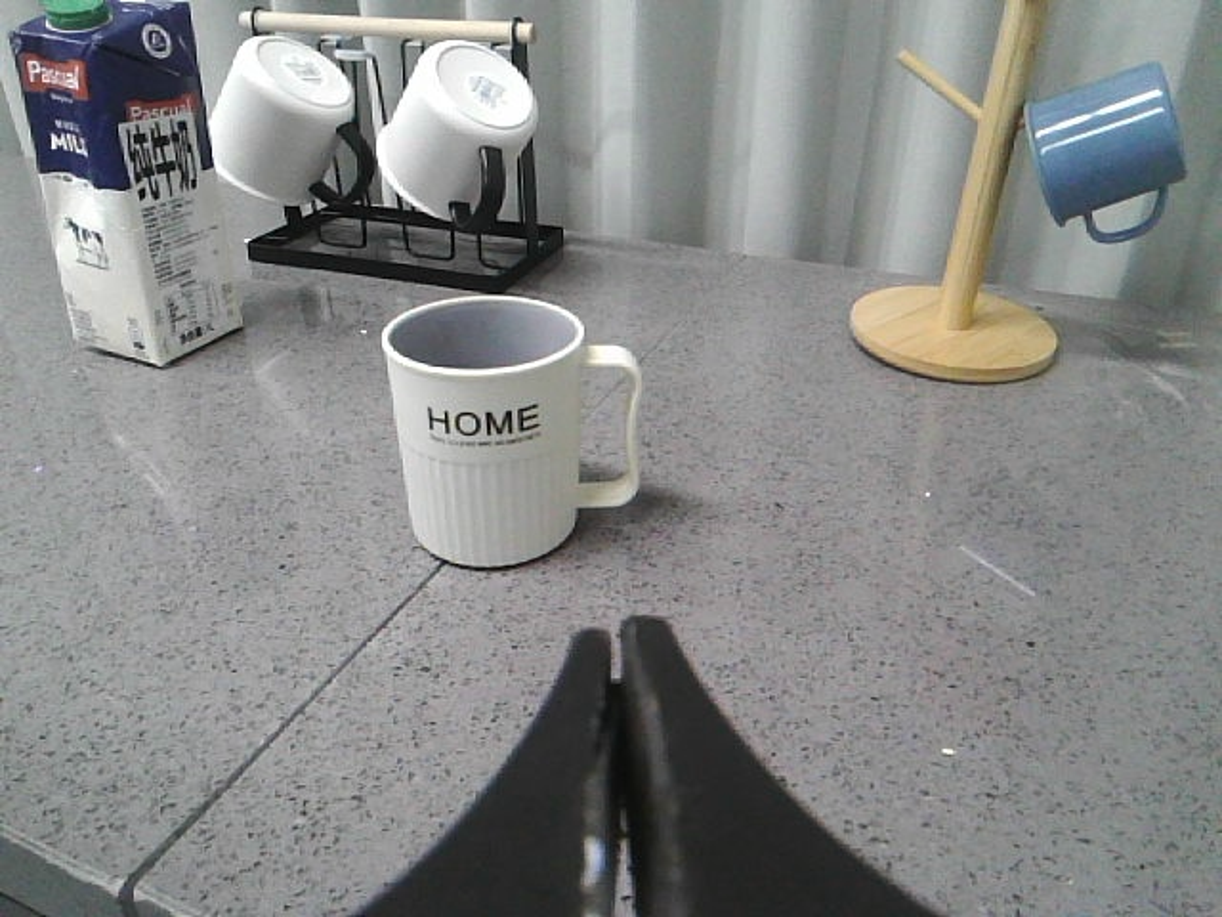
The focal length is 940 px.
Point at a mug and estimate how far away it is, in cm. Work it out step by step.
Pixel: (472, 339)
Edge pixels: (501, 296), (542, 553)
Span in the image = sqrt((542 - 501)^2 + (553 - 296)^2) = 260 px
Real span: about 11.4 cm
Distance = focal length * real span / span in the image = 940 * 11.4 / 260 = 41.2 cm
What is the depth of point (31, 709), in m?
0.333
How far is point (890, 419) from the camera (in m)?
0.526
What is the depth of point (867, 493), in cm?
46.0
